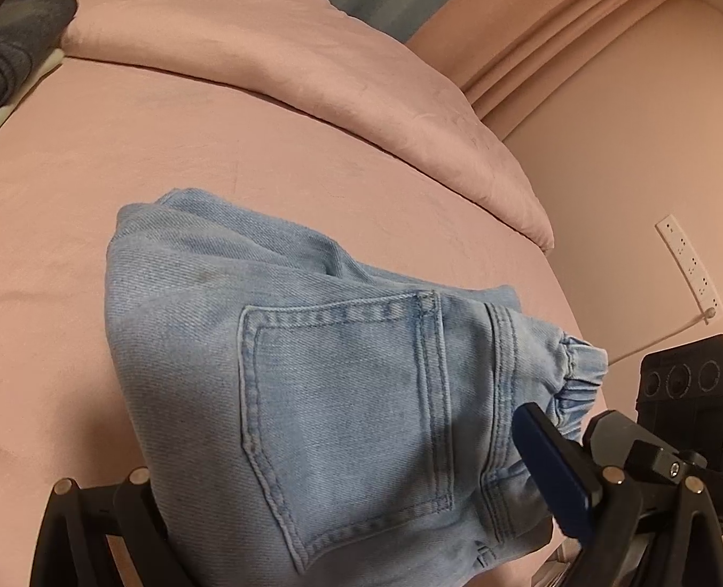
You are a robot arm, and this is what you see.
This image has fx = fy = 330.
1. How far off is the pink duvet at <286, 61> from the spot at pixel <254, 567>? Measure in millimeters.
380
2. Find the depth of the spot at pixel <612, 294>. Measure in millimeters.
860
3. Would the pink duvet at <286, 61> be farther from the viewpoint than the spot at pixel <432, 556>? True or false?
True.
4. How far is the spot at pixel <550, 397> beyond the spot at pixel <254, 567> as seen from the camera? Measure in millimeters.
55
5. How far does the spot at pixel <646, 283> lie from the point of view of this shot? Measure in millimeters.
771
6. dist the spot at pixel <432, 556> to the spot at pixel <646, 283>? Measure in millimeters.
1126
